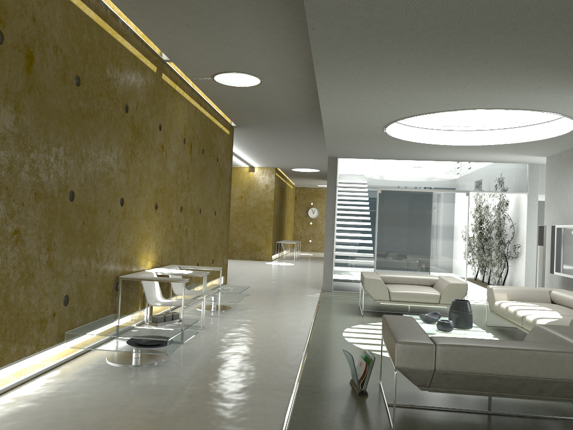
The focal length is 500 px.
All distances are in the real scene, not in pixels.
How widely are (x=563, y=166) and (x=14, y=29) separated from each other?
7.99 metres

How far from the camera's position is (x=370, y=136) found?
7.61 meters

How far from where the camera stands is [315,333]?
596 cm

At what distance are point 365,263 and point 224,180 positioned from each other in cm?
327

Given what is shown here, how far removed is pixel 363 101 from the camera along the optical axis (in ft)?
18.2

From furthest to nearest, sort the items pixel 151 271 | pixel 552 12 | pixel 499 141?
pixel 499 141 > pixel 151 271 > pixel 552 12

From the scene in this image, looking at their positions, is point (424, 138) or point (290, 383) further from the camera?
point (424, 138)

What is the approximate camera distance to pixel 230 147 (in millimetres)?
10325

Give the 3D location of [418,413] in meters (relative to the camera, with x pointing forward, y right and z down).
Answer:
(3.48, 0.92, 1.39)

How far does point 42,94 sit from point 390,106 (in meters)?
3.64

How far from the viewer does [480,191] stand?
9694 mm

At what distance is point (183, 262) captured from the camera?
7.49 meters

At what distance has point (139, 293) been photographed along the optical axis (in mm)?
5835

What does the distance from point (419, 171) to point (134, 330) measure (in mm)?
7085

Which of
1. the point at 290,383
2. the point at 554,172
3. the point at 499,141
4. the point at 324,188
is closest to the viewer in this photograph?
the point at 290,383

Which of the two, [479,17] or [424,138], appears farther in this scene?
[424,138]

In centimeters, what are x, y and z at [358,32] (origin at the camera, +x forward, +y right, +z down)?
(361, 52, -133)

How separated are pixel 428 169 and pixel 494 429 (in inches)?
281

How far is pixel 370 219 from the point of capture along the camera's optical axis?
32.7 ft

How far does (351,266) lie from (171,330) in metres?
6.02

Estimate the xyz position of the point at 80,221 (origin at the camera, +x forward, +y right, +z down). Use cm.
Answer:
(445, -185, 6)

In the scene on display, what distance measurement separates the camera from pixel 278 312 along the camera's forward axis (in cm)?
726

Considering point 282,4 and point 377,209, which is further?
point 377,209
